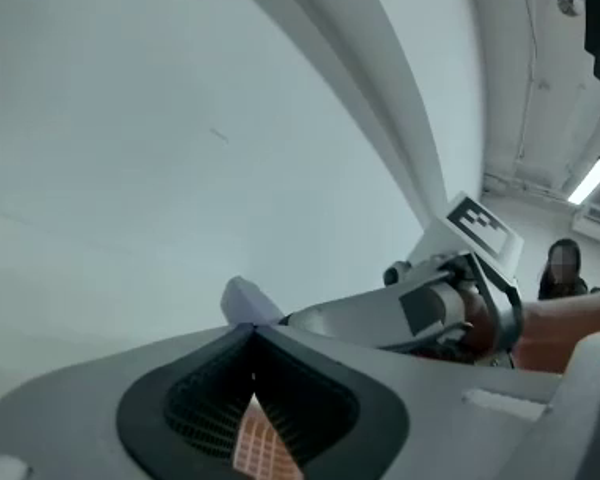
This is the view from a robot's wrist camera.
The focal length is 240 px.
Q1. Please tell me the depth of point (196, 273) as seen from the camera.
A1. Roughly 48.3 cm.

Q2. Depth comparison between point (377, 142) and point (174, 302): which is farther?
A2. Point (377, 142).

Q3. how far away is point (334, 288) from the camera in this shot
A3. Roughly 100.1 cm.

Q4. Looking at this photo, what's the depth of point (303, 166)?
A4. Roughly 59.9 cm.

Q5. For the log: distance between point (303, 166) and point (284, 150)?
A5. Roughly 8.1 cm.

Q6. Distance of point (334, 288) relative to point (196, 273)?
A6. Roughly 64.8 cm.

